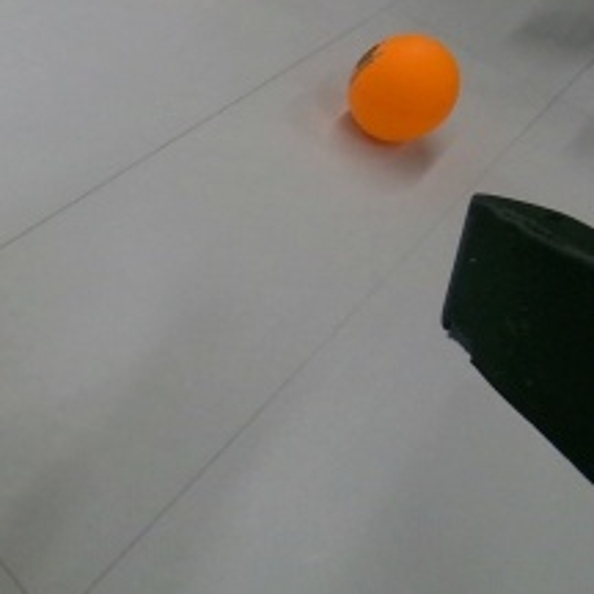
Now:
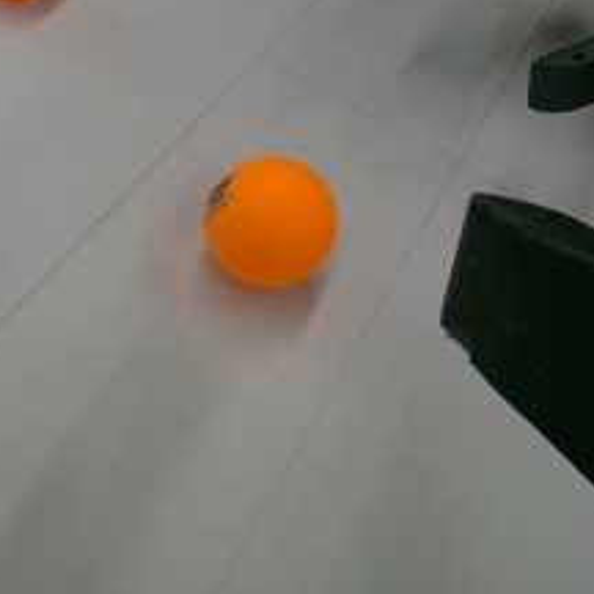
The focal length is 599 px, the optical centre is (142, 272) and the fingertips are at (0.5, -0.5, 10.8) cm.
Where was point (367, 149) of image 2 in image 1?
[475, 76]
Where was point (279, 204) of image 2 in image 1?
[416, 63]
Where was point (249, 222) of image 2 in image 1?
[390, 79]
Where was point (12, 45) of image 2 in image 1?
out of view
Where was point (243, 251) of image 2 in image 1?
[380, 107]
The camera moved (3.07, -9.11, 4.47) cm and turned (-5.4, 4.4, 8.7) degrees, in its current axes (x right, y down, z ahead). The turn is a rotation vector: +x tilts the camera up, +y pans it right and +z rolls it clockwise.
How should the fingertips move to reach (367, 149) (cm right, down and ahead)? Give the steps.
Match in image 1: (475, 76)
Lens distortion: small
Corrected for the turn = (475, 76) rotated by (5.4, -4.4, -8.7) degrees = (392, -25)
Disparity in y = -25 - 149 = -174 px
Pixels from centre = -25 - 272 = -297 px
Depth = (focal length * move down - pixels from centre * move ahead) / disparity = (599 * (-9.11) - (-297) * 4.47) / (-174) = (-5456.89 - (-1327.59)) / (-174) = -4129.3 / (-174) = 23.7 cm
Right of the camera = (x - centre x) * depth / focal length = (367 - 142) * 23.7 / 599 = 8.9 cm
Down from the camera = (y - centre y) * depth / focal length = (149 - 272) * 23.7 / 599 = -4.9 cm
From the fingertips = (right, down, depth) - fingertips = (8.9, -4.9, 23.7) - (0.5, -0.5, 10.8) = (8.4, -4.4, 12.9) cm
Between the fingers? no
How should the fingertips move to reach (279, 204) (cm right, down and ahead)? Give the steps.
Match in image 1: (416, 63)
Lens distortion: small
Corrected for the turn = (416, 63) rotated by (5.4, -4.4, -8.7) degrees = (333, -32)
Disparity in y = -32 - 204 = -236 px
Pixels from centre = -32 - 272 = -304 px
Depth = (focal length * move down - pixels from centre * move ahead) / disparity = (599 * (-9.11) - (-304) * 4.47) / (-236) = (-5456.89 - (-1358.88)) / (-236) = -4098.01 / (-236) = 17.4 cm
Right of the camera = (x - centre x) * depth / focal length = (279 - 142) * 17.4 / 599 = 4.0 cm
Down from the camera = (y - centre y) * depth / focal length = (204 - 272) * 17.4 / 599 = -2.0 cm
From the fingertips = (right, down, depth) - fingertips = (4.0, -2.0, 17.4) - (0.5, -0.5, 10.8) = (3.5, -1.5, 6.6) cm
Between the fingers? no
